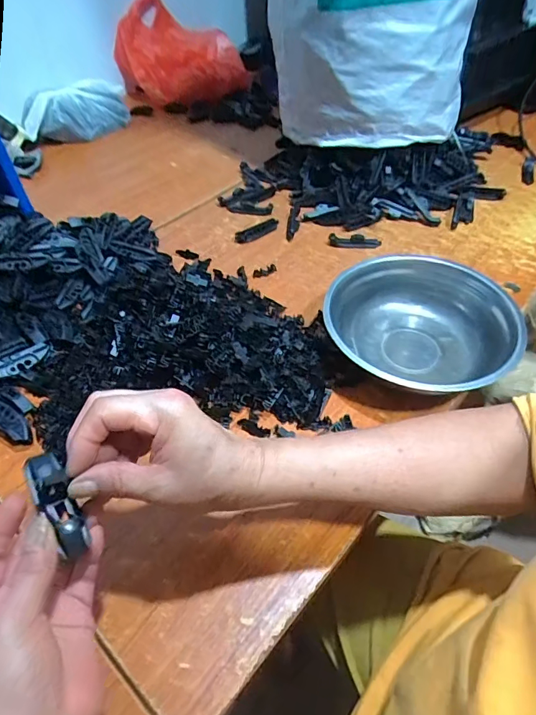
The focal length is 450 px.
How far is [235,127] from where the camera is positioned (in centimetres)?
97.8

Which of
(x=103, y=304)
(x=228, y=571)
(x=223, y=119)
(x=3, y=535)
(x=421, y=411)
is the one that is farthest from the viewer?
(x=223, y=119)

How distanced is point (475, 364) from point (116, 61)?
1.080 metres

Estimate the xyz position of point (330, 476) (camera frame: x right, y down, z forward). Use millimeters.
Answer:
(42, 80, 307)

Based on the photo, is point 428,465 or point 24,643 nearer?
point 24,643

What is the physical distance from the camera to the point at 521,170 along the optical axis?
83.2 centimetres

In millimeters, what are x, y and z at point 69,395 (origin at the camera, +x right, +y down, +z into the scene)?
(-209, 40, 473)

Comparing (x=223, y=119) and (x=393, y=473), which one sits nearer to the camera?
(x=393, y=473)

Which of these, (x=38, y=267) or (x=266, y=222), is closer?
(x=38, y=267)

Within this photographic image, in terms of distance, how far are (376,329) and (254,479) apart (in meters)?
0.316

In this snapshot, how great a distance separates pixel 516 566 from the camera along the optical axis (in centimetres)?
43.7

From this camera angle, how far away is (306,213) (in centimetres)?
72.4

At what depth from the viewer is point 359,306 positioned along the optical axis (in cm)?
55.9

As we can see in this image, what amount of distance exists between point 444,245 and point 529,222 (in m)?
0.162

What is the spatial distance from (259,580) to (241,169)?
0.695 meters

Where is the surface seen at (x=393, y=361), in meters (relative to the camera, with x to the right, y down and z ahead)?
(0.146, 0.005, 0.524)

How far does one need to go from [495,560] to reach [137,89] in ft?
3.945

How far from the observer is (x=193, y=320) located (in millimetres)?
477

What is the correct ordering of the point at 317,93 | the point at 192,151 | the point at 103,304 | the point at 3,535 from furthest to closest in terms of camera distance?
the point at 192,151
the point at 317,93
the point at 103,304
the point at 3,535

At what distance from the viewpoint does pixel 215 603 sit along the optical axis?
1.170 ft

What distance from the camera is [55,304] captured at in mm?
555

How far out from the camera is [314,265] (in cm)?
64.6

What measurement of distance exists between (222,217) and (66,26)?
24.42 inches
